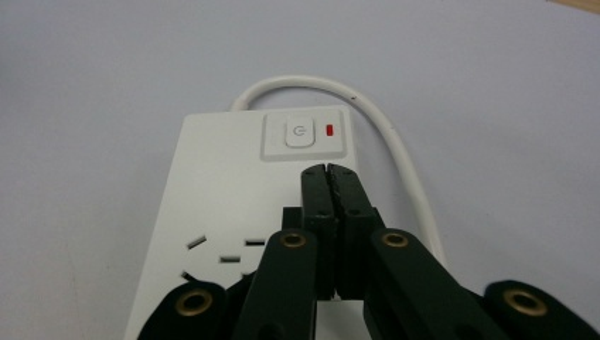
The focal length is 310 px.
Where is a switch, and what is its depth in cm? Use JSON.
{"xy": [300, 123], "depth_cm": 14.5}
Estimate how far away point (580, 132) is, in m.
0.161
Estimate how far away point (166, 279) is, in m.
0.112
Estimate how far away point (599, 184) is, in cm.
14.4
